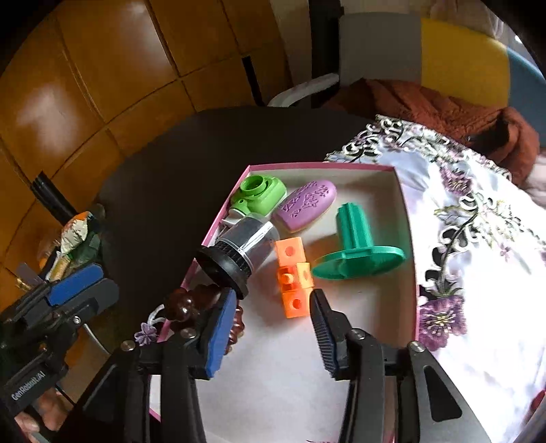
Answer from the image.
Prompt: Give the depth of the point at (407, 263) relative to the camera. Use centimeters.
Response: About 14.4 cm

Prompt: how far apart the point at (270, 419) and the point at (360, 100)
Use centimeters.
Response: About 81.3 cm

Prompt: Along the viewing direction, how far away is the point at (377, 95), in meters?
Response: About 0.488 m

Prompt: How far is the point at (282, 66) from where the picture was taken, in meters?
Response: About 1.019 m

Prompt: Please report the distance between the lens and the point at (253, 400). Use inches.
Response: About 5.1 in

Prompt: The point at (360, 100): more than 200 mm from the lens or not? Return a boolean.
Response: True

